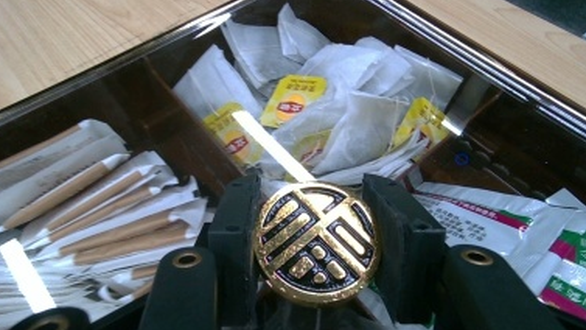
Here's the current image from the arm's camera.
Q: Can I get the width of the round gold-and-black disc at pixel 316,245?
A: 0.028 m.
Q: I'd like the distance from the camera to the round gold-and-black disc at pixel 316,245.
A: 0.076 m.
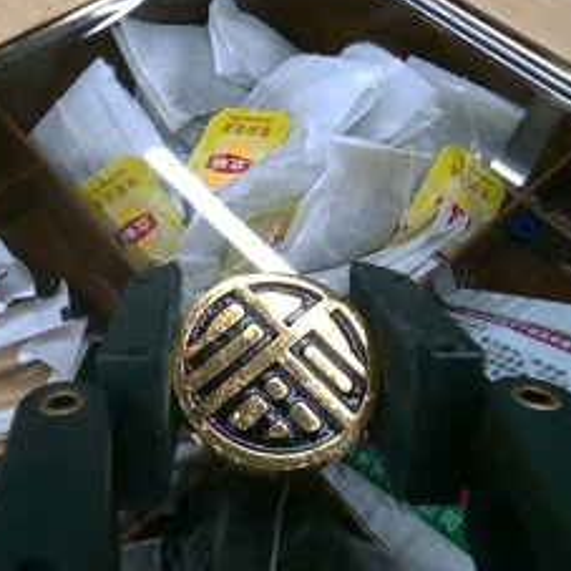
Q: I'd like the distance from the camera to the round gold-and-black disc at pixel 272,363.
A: 0.074 m.
